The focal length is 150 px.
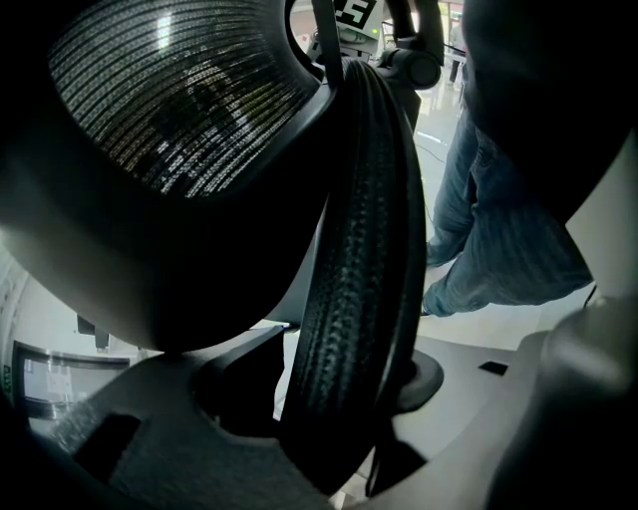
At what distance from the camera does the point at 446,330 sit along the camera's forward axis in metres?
0.711

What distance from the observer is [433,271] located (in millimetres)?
896

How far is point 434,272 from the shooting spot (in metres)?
0.890
